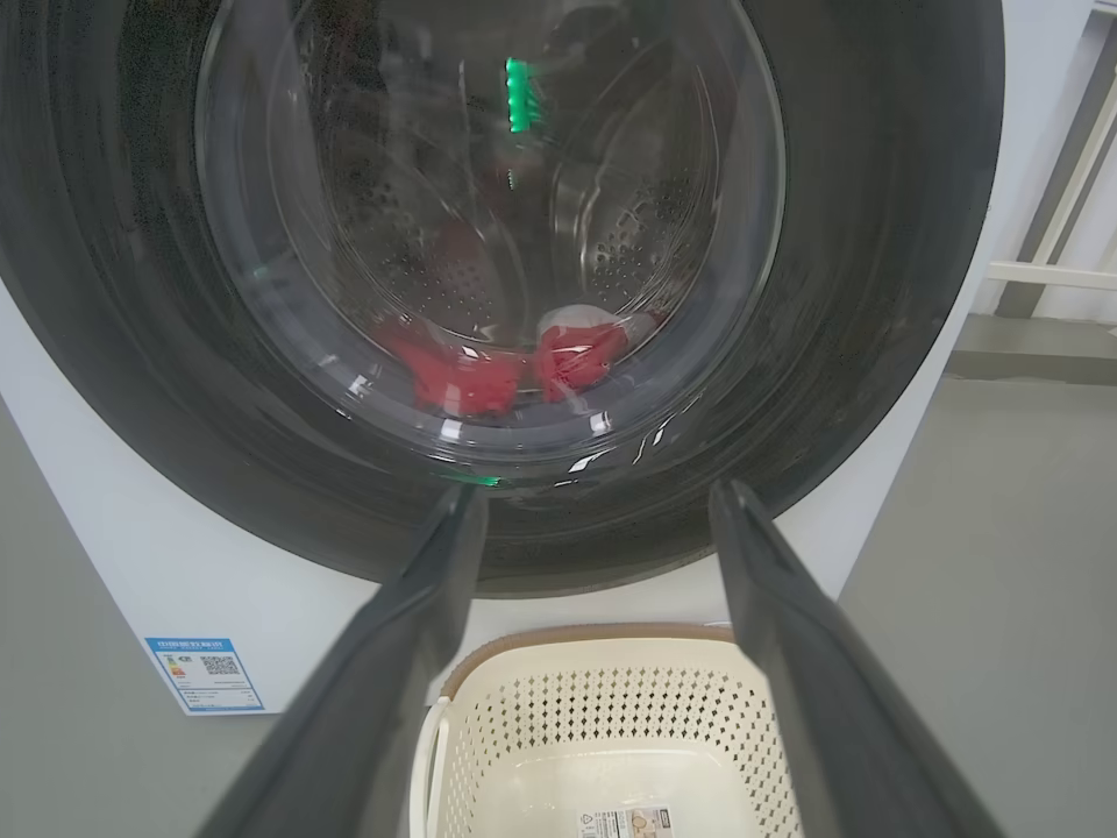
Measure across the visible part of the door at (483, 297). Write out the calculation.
Physical size ≈ 49.5 cm
Edges: (15, 297), (955, 297)
Apparent size = 955 − 15 = 940 px
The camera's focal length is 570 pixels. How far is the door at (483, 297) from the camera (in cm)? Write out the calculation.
Depth = focal length × physical size ÷ apparent size = 570 × 49.5 ÷ 940 = 30.0 cm
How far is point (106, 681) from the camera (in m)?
0.58
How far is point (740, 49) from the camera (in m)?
0.28
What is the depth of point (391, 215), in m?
0.36
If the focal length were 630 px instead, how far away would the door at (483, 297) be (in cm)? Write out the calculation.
Depth = focal length × physical size ÷ apparent size = 630 × 49.5 ÷ 940 = 33.2 cm
